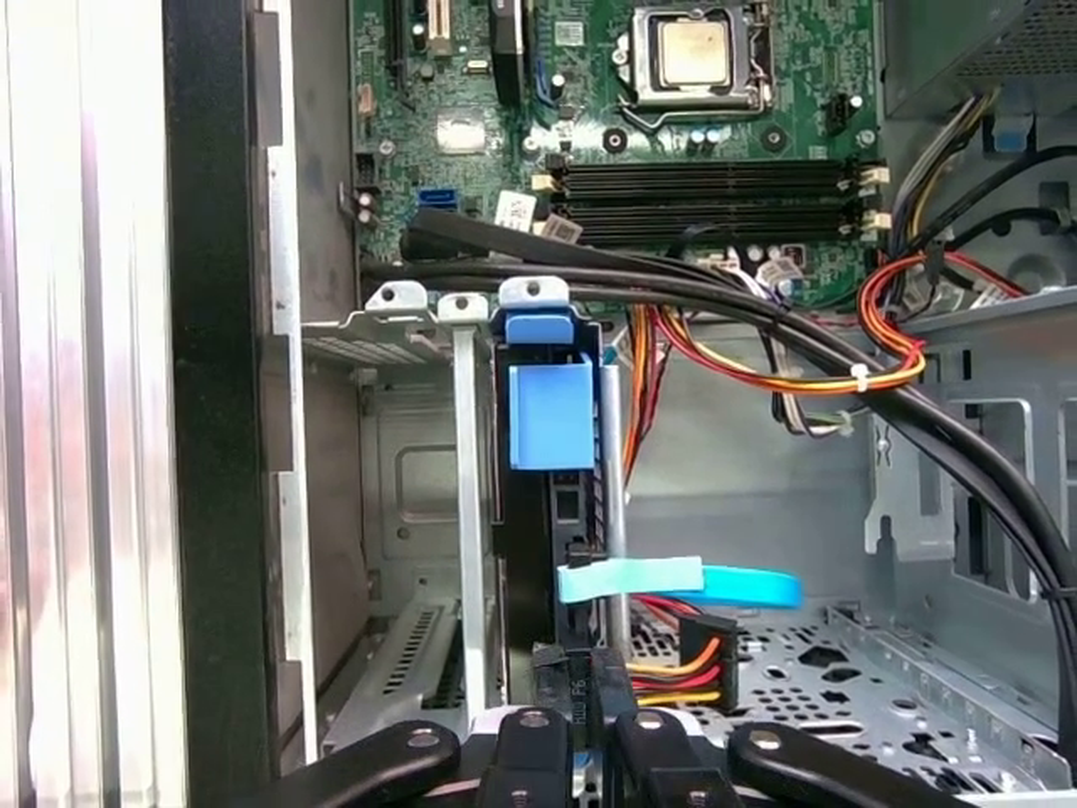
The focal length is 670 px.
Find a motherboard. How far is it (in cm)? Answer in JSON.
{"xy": [615, 125], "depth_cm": 31.0}
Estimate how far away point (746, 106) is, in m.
0.31
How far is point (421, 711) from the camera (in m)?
0.20
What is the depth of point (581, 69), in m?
0.31
